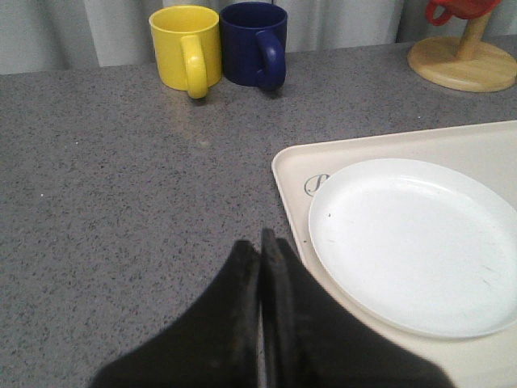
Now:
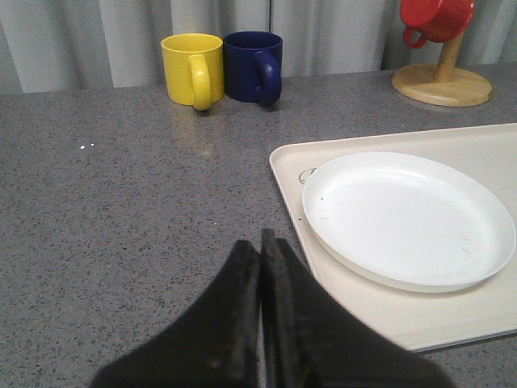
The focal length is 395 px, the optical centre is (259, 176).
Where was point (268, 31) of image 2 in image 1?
[271, 2]
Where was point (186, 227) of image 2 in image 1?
[180, 251]
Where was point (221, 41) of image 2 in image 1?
[218, 17]
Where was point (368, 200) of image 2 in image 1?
[381, 216]
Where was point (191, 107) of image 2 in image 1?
[186, 93]
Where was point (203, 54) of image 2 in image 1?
[198, 35]
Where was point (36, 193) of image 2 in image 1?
[16, 207]
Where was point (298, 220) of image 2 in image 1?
[303, 242]
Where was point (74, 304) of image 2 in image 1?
[59, 352]
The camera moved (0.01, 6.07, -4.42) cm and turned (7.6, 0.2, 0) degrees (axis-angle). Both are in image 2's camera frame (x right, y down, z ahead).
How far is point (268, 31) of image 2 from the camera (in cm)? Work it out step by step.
Match in image 1: (271, 2)
Lens distortion: small
With the camera's turn undone = (271, 2) rotated by (-7.6, -0.2, 0) degrees = (269, 61)
Disparity in y = 61 - 31 = 30 px
Pixels from centre = 61 - 176 = -115 px
Depth = (focal length * move down - pixels from centre * move ahead) / disparity = (395 * 6.07 - (-115) * (-4.42)) / 30 = (2397.65 - 508.3) / 30 = 1889.35 / 30 = 63.0 cm
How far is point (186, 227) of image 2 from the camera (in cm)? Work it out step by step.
Match in image 1: (180, 251)
Lens distortion: small
With the camera's turn undone = (180, 251) rotated by (-7.6, -0.2, 0) degrees = (176, 307)
Disparity in y = 307 - 227 = 80 px
Pixels from centre = 307 - 176 = 131 px
Depth = (focal length * move down - pixels from centre * move ahead) / disparity = (395 * 6.07 - 131 * (-4.42)) / 80 = (2397.65 - (-579.02)) / 80 = 2976.67 / 80 = 37.2 cm
